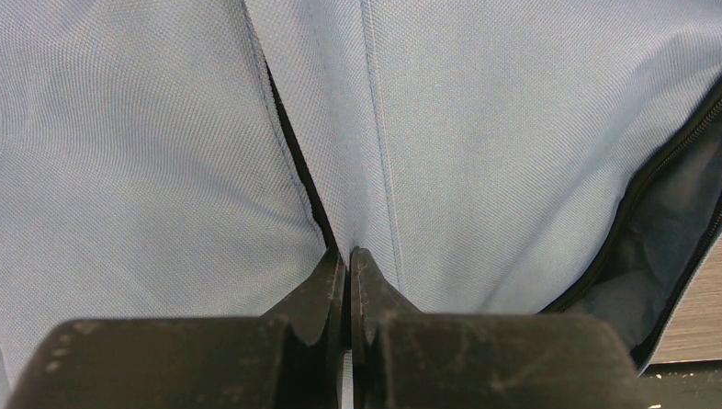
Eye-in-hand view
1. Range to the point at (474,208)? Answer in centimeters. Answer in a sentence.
The z-distance from the camera to the point at (474,208) is 19.3 centimeters.
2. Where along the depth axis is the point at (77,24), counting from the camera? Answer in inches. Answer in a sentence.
The range from the camera to the point at (77,24) is 5.6 inches.
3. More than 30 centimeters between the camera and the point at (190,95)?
No.
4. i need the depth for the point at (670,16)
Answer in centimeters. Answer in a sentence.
The camera sees the point at (670,16) at a depth of 17.9 centimeters.
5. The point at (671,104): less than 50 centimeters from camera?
Yes.
